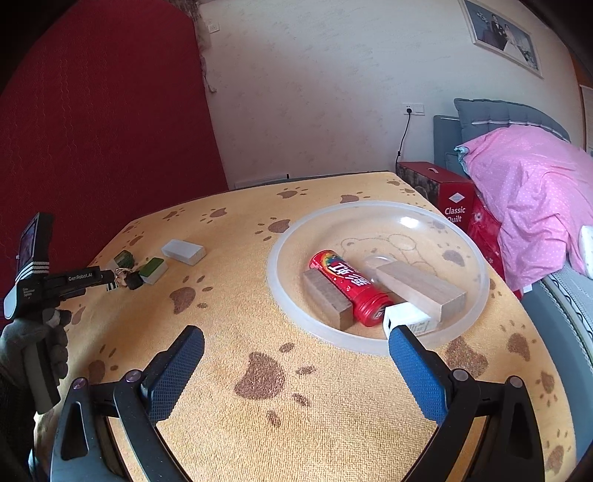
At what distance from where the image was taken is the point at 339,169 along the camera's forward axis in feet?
4.93

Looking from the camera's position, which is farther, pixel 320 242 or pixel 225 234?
pixel 225 234

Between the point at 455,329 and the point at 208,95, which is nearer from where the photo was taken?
the point at 455,329

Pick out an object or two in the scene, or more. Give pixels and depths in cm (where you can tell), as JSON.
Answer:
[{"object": "white box", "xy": [406, 319], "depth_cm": 15.3}, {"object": "clear bowl", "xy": [374, 347]}, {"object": "red box", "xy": [445, 197], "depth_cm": 98.8}, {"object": "pink quilt", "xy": [530, 193]}, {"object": "red can", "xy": [350, 287], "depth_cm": 18.9}]

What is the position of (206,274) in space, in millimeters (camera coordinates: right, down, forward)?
(-120, 17, 282)

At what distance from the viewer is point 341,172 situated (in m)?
1.51

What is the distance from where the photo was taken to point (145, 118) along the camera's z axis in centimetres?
63.5

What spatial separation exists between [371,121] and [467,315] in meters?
1.57

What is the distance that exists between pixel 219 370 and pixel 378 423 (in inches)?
5.25

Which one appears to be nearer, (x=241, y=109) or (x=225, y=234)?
(x=225, y=234)

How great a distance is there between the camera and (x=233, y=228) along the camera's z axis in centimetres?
37.4

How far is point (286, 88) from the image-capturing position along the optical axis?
119.8 cm

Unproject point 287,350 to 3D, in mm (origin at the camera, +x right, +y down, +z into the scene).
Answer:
(-9, 74, 181)

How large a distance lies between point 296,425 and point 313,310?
4.13 inches

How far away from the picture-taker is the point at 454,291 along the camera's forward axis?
0.13m

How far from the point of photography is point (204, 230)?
0.39 m

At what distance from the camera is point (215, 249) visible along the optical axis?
1.075ft
